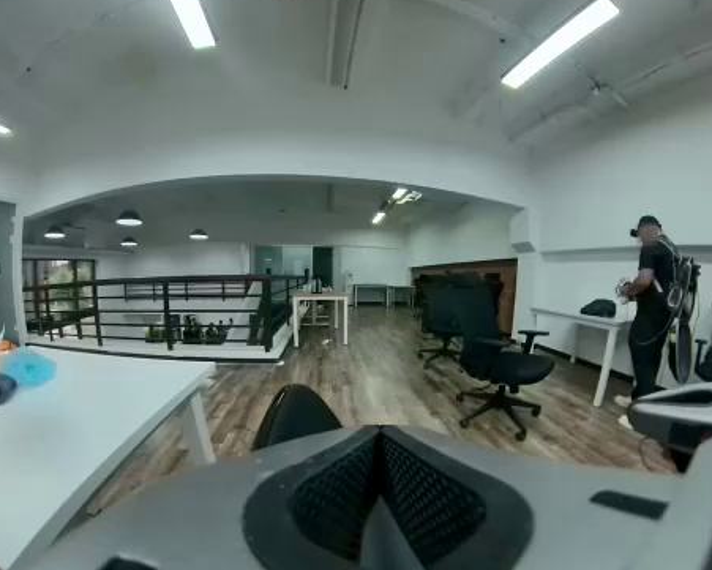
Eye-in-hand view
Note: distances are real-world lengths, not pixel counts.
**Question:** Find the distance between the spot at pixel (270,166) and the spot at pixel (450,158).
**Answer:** About 230.9 centimeters.

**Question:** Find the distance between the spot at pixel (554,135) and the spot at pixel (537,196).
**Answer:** About 97.2 centimeters.

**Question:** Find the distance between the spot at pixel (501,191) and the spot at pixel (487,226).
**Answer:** About 132.4 centimeters.

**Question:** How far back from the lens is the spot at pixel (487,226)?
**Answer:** About 423.7 centimeters.

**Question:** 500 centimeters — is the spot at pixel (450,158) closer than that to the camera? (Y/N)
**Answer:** Y.

